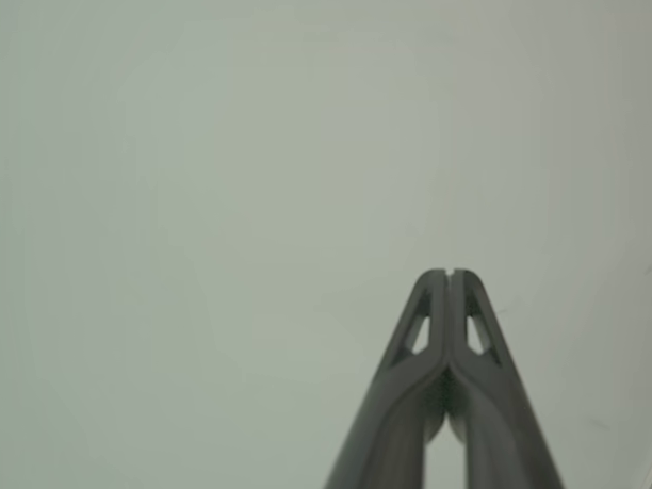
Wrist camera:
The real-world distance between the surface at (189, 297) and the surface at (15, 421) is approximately 372 millimetres.
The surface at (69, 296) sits 721 millimetres from the camera.
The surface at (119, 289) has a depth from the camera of 704 millimetres.
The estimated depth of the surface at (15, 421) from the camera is 854 millimetres.
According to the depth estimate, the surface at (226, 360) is 743 millimetres from the camera.
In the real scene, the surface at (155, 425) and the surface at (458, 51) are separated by 675 millimetres, point to point.
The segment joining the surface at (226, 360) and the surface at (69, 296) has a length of 201 millimetres.
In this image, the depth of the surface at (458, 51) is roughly 499 millimetres.
